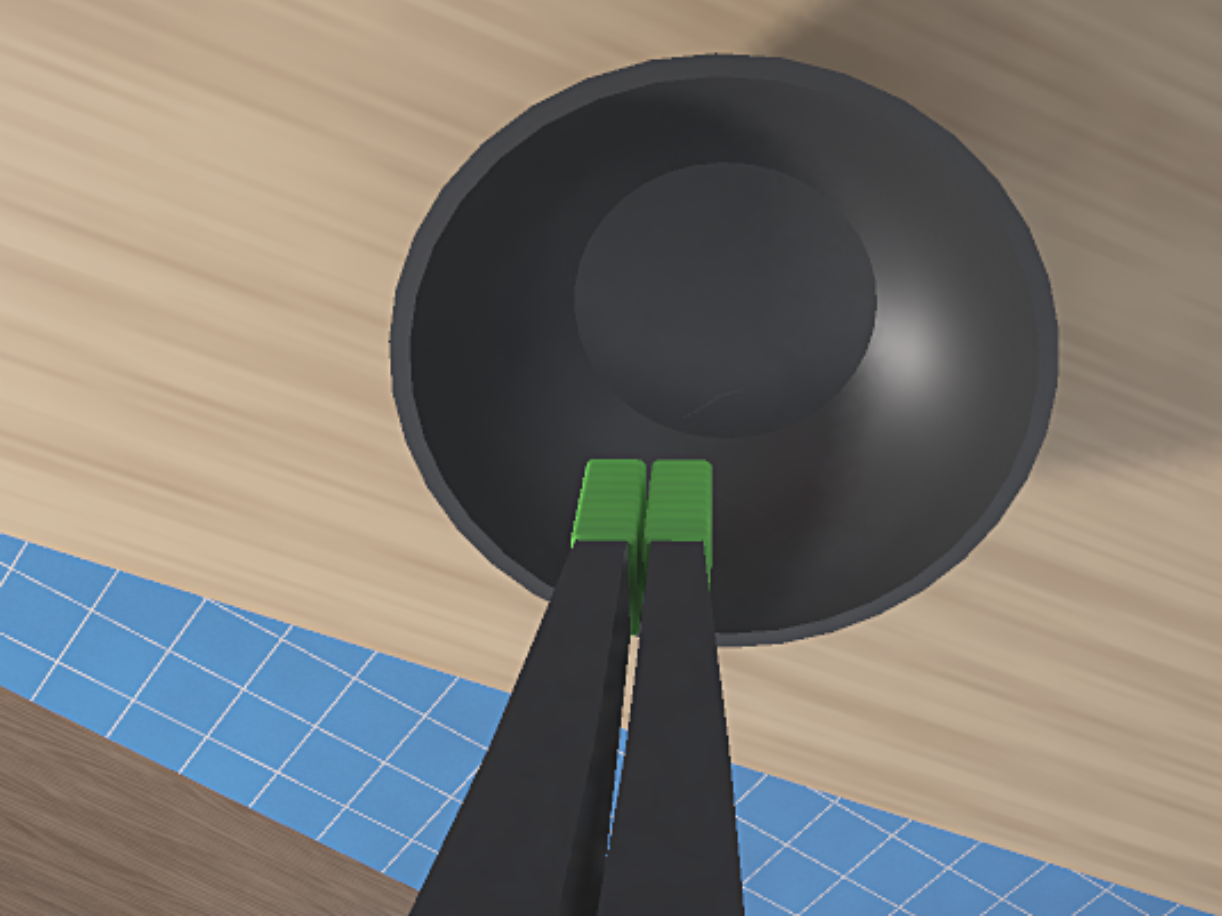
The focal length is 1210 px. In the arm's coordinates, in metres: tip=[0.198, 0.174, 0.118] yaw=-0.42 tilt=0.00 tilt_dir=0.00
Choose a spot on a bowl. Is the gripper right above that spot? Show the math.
Bowl: pixel (732, 334)
Spot straight below the gripper: (674, 291)
Offset right in the picture ≈ 0.010 m
Offset up in the picture ≈ -0.008 m
Picture right, in the arm's axes = (cos(yaw), sin(yaw)) = (cos(-0.42), sin(-0.42)) = (0.913, -0.408)
Picture up, in the arm's axes = (-sin(yaw), cos(yaw)) = (0.408, 0.913)
Move = offset right * picture right + offset up * picture up = 0.010 * (0.913, -0.408) + (-0.008) * (0.408, 0.913) = (0.006, -0.011) m
New position = tip + move = (0.198, 0.174) + (0.006, -0.011) = (0.204, 0.163) m
Distance to move = sqrt(0.006^2 + (-0.011)^2) = 0.013 m
Lined up (within 0.02 m)? 0.013 < 0.02, so yes
